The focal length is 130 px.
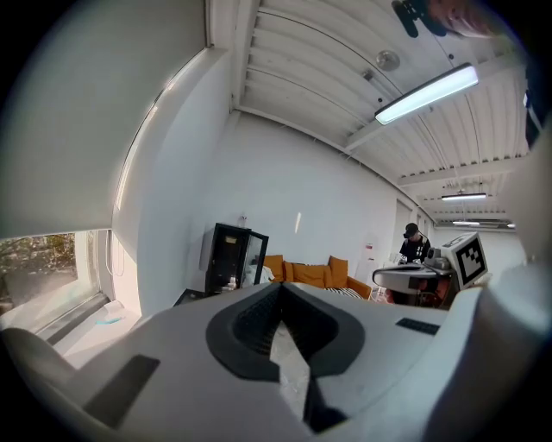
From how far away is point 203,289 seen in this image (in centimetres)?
149.5

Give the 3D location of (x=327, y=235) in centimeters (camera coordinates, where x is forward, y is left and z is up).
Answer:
(211.3, -83.6, -26.7)

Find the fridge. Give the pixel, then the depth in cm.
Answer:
(228, 258), 141.9 cm

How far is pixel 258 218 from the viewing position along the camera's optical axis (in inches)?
70.43

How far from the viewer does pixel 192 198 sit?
130.8 centimetres

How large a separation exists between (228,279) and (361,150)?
10.360 feet

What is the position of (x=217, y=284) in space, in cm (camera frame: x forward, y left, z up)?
(137.0, 71.4, -77.2)

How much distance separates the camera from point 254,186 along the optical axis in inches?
69.67

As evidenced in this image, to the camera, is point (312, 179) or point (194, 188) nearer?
point (194, 188)

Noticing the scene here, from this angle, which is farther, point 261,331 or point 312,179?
point 312,179

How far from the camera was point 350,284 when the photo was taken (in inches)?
73.20

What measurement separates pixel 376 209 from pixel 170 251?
11.725ft

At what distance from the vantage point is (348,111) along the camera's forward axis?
143.3 centimetres

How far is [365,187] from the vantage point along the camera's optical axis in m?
2.399

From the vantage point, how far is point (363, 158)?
2.180 m

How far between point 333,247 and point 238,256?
1597mm

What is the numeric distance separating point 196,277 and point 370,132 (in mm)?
3174

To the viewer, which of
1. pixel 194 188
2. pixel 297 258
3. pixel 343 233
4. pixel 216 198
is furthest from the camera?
pixel 343 233
